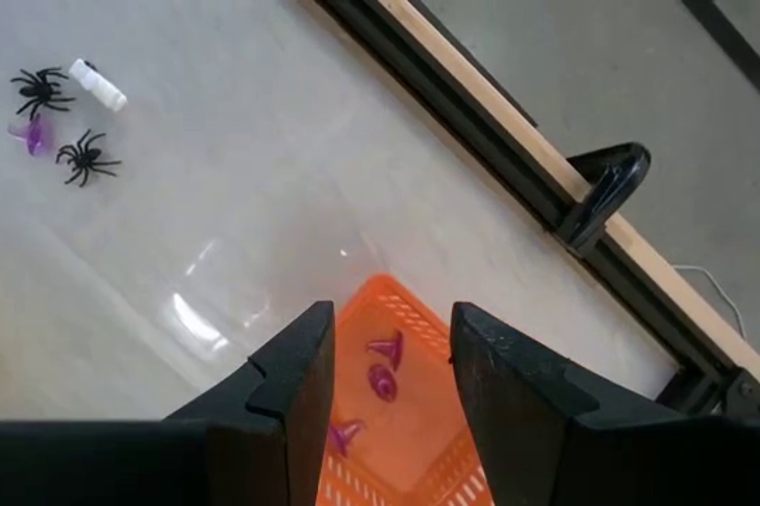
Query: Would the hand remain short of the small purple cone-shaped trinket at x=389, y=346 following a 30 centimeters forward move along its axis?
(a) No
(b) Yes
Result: a
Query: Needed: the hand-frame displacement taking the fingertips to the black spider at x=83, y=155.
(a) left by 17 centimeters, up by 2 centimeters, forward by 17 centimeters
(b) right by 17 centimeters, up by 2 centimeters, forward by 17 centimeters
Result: a
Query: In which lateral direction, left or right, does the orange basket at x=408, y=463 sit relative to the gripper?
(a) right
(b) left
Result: a
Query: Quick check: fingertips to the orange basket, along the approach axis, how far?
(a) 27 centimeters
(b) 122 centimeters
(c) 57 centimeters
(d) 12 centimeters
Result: d
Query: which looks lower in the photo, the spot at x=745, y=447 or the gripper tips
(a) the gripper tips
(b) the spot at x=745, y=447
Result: b
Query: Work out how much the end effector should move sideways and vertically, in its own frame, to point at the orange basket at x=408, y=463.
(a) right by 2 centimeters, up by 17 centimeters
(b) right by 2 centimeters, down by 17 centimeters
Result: b
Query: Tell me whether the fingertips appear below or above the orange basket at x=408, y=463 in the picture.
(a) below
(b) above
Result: b
